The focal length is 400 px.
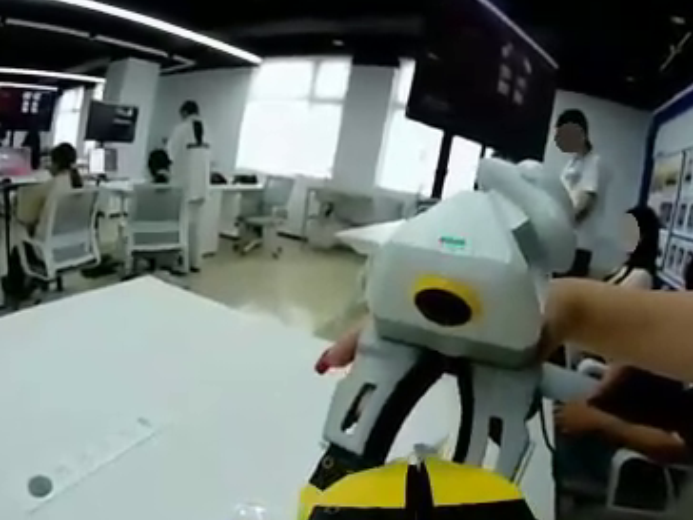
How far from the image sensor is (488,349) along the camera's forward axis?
0.530 ft

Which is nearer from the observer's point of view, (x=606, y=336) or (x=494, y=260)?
(x=494, y=260)

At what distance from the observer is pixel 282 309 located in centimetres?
320.7

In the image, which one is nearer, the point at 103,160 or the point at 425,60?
the point at 425,60

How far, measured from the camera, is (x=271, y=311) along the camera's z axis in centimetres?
314.5

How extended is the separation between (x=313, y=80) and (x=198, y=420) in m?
5.484

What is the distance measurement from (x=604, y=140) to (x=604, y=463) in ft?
13.653

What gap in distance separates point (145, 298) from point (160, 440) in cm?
59.9

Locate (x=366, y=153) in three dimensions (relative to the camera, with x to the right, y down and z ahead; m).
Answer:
(0.235, -1.389, 5.142)

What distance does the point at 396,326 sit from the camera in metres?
0.175

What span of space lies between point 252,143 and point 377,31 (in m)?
2.466

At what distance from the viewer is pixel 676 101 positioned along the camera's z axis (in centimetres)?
263.0

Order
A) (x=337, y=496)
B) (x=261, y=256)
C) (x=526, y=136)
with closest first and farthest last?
(x=337, y=496), (x=526, y=136), (x=261, y=256)

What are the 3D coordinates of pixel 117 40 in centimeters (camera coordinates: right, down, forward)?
(-354.5, -318.5, 462.1)

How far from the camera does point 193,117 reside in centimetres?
330.9

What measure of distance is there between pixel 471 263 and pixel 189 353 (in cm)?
75.5

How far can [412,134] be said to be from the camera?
16.048ft

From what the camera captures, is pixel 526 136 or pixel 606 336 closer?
pixel 606 336

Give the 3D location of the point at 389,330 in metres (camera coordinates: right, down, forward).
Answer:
(0.019, 0.032, 0.182)

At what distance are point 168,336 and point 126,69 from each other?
20.611 ft

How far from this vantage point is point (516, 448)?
15.1 centimetres

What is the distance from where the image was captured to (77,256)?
2307 millimetres

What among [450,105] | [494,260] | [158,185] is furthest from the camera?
[158,185]
